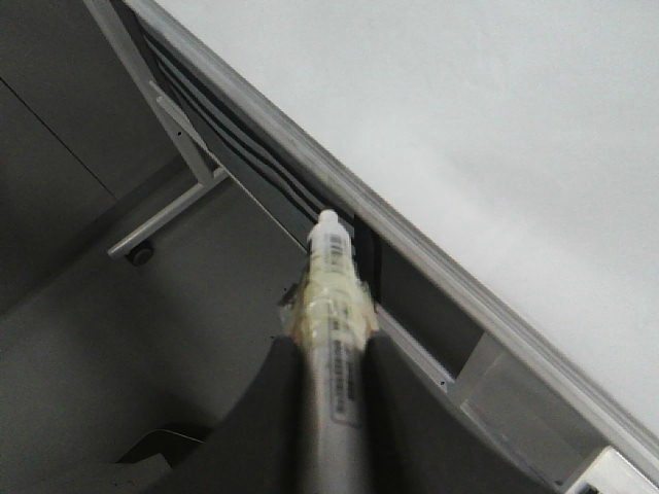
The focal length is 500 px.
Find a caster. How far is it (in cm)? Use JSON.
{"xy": [140, 252], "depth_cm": 123.2}
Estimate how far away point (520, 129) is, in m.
0.23
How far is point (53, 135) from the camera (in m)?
0.96
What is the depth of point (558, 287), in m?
0.24
